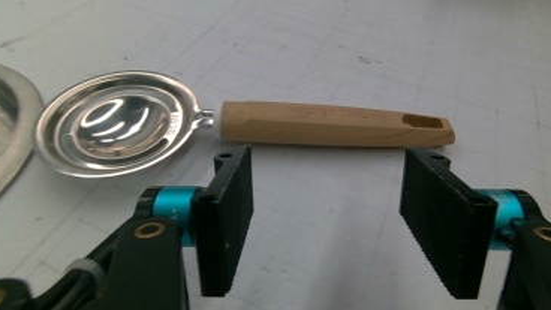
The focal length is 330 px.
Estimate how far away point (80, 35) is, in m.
0.220
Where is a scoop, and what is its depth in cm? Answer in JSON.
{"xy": [114, 125], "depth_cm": 15.9}
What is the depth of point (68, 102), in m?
0.161
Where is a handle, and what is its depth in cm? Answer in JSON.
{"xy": [267, 122], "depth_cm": 15.8}
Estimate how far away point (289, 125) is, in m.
0.159
